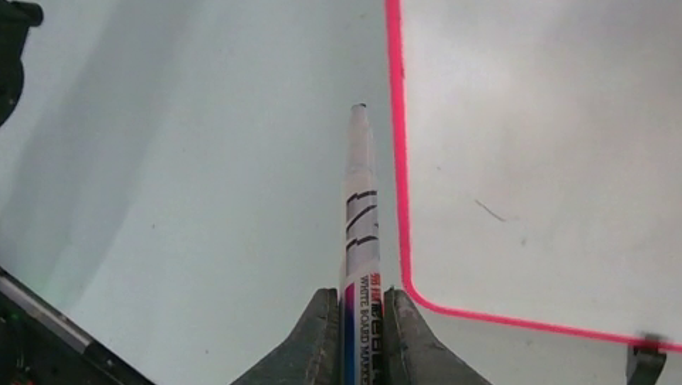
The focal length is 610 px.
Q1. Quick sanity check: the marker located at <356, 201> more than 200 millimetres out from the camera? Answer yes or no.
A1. No

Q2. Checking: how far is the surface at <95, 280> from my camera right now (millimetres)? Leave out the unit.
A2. 425

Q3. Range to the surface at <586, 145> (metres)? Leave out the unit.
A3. 0.241

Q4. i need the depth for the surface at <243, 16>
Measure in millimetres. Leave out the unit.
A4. 414

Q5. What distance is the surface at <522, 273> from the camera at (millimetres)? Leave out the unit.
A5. 304

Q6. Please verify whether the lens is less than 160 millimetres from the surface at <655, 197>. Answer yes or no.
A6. No

